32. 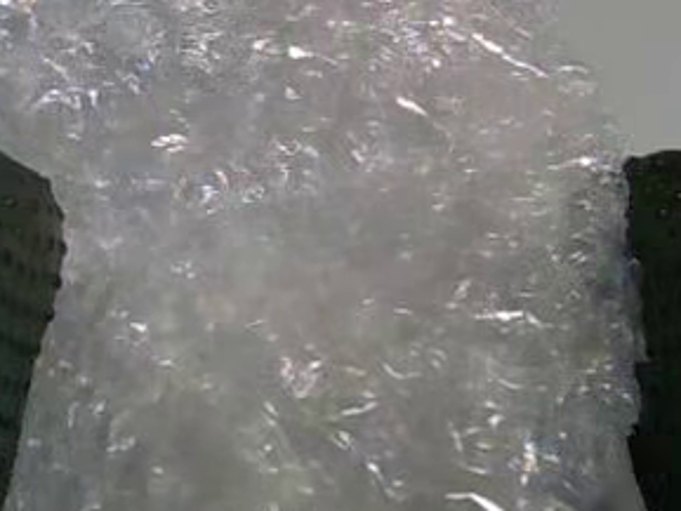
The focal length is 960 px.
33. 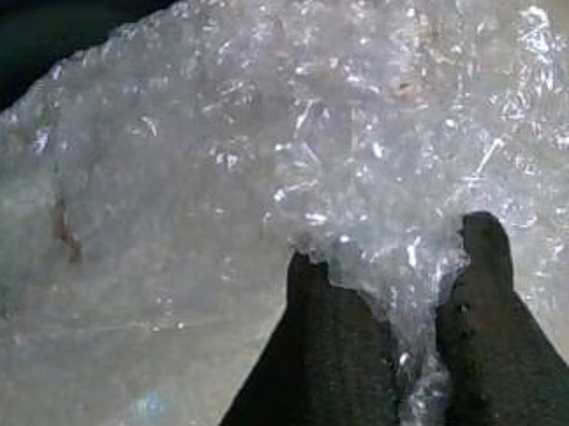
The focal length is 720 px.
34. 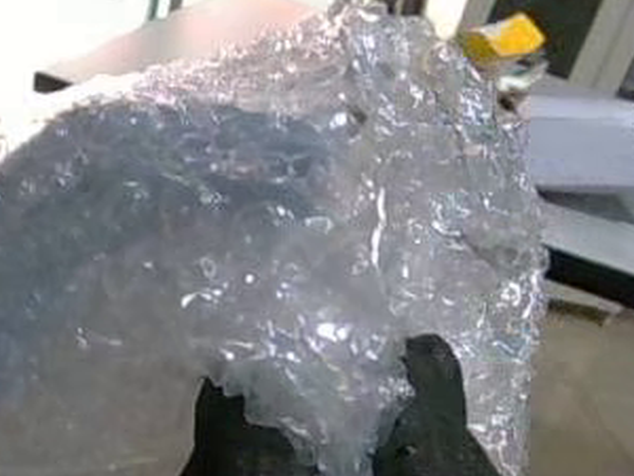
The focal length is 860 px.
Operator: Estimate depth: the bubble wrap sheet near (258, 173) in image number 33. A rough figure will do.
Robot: 0.10 metres
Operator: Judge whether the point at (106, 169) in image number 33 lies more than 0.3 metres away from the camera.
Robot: no
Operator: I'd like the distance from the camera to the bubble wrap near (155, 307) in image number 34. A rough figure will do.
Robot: 0.10 metres
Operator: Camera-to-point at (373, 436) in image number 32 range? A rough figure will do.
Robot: 0.09 metres
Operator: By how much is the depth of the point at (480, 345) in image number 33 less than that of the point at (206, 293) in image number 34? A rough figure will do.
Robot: 0.03 metres
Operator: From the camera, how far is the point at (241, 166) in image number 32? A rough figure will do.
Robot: 0.10 metres
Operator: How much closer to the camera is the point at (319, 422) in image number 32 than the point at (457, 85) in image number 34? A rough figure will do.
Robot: 0.04 metres
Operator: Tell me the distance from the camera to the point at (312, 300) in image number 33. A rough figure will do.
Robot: 0.08 metres
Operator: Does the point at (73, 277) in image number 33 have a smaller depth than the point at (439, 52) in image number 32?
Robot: no
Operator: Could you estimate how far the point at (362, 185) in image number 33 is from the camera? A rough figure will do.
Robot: 0.09 metres
